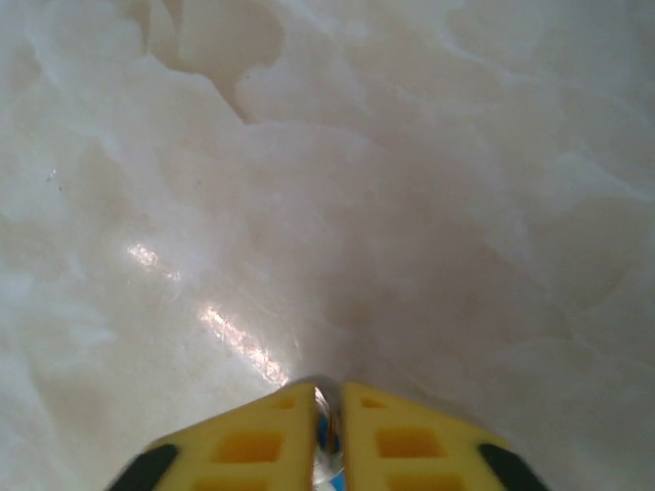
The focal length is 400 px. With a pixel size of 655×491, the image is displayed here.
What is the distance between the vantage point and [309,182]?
10.2cm

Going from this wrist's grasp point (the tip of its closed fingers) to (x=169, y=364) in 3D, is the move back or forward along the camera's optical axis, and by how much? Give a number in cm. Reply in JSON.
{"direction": "forward", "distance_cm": 2.2}

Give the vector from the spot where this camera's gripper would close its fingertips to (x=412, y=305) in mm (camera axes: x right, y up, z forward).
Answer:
(21, 22, 7)

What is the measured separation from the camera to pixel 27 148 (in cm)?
11.7

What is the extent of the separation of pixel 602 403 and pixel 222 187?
107mm

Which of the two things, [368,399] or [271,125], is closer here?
[368,399]

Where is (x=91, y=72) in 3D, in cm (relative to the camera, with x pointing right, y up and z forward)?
(-6.6, 4.9, 11.1)

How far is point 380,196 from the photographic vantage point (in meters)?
0.099

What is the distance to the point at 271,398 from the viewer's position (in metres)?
0.081

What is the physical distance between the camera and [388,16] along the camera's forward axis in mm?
94

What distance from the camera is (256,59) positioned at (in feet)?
0.333

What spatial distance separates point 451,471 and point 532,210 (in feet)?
0.201

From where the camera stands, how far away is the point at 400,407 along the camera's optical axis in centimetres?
7.6

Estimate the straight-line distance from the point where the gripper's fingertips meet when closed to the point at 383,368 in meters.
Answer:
0.017

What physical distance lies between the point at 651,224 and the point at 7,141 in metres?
0.171

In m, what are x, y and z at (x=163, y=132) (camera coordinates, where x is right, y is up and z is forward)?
(-0.044, 0.032, 0.108)

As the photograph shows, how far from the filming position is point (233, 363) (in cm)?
11.1

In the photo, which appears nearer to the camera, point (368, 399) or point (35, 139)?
point (368, 399)

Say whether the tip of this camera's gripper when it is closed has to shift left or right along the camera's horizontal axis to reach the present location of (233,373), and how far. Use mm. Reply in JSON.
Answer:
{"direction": "left", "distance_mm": 27}

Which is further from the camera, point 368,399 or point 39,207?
point 39,207

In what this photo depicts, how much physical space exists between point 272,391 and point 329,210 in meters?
0.052

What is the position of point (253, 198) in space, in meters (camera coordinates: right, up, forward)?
(-0.019, 0.013, 0.105)

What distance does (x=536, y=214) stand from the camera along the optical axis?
0.303 ft

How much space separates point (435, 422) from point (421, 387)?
0.032 m

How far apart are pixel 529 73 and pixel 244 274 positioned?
0.276ft
